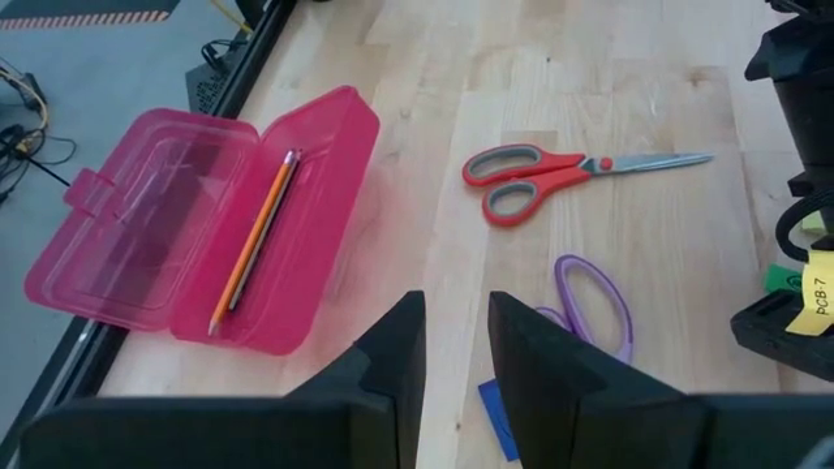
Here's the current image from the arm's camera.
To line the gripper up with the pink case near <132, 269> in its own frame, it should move 27.2 cm left and 10.0 cm down.
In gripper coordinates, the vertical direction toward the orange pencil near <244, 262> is down.
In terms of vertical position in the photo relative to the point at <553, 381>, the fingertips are further up.
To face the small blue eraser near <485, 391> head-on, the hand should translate 3.3 cm right and 13.6 cm down.
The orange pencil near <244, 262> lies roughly 29.6 cm from the fingertips.
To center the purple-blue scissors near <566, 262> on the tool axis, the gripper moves 9.6 cm right and 6.7 cm down.
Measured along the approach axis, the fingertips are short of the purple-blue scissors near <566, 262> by 18.9 cm.
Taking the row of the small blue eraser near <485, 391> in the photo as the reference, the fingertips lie above it.
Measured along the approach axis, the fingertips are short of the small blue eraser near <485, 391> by 13.3 cm.
